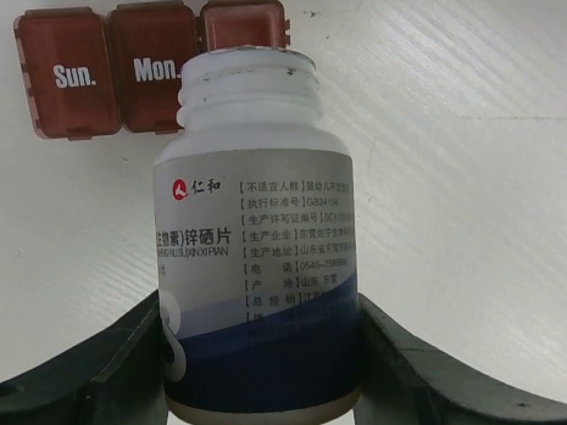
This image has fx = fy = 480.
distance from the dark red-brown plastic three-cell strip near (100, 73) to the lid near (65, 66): 0.011 m
